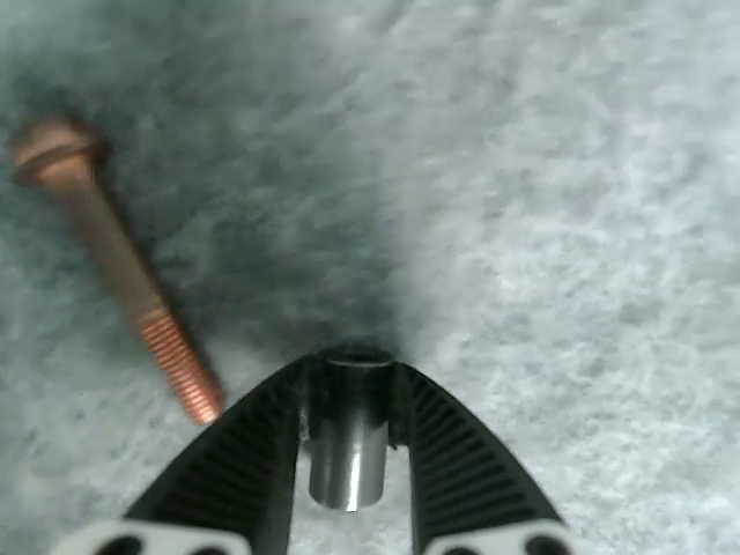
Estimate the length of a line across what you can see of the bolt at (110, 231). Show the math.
Actual span ≈ 6.6 cm
Edge pixels: (33, 125), (218, 379)
Apparent span = √((218 - 33)² + (379 - 125)²) = 314 px
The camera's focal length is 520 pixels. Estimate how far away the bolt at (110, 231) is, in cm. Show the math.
Depth = focal length × actual span / apparent span = 520 × 6.6 / 314 = 10.9 cm
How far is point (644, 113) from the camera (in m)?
0.116
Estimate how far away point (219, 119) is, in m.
0.113
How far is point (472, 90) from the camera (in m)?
0.114
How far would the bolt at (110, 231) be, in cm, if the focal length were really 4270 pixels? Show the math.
Depth = focal length × actual span / apparent span = 4270 × 6.6 / 314 = 89.8 cm
